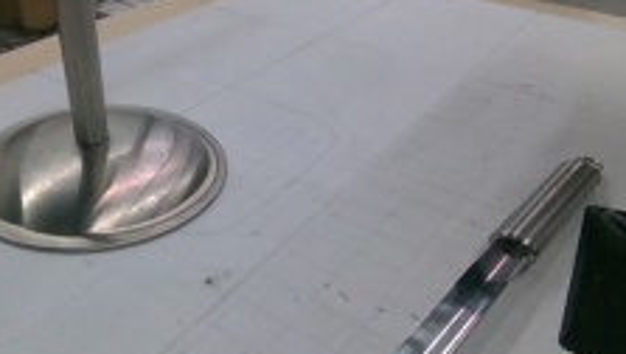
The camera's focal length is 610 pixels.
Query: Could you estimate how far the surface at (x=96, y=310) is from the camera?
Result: Roughly 246 millimetres
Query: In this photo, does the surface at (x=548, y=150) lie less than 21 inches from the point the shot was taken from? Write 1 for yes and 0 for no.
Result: 1
